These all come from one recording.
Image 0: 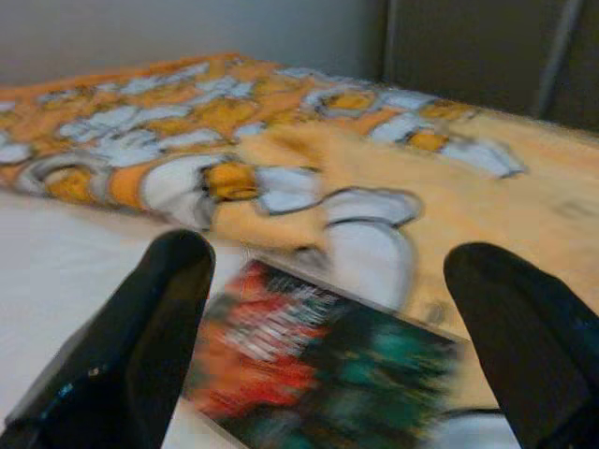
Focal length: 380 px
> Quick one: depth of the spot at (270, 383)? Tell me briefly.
26.7 centimetres from the camera.
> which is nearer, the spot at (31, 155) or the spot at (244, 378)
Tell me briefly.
The spot at (244, 378) is nearer.
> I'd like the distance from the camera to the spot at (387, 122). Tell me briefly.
I'd estimate 65.6 centimetres.
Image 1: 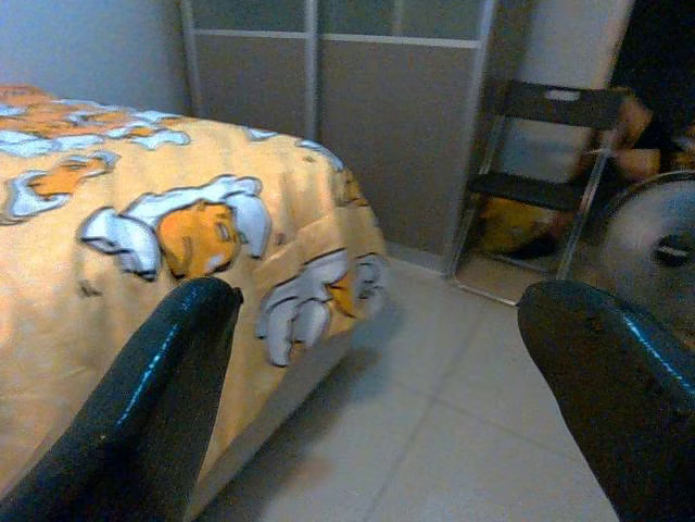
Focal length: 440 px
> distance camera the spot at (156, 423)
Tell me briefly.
Somewhere near 6.4 centimetres.
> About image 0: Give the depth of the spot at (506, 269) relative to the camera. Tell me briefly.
Approximately 8.1 centimetres.
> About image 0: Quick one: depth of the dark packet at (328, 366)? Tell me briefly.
That's 27.1 centimetres.
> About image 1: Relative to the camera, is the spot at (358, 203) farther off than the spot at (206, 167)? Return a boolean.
True
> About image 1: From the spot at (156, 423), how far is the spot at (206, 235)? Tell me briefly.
Straight line: 61.6 centimetres.
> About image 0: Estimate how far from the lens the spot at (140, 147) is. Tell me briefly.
About 63.7 centimetres from the camera.
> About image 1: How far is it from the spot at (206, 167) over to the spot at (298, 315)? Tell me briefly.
roughly 30.4 centimetres
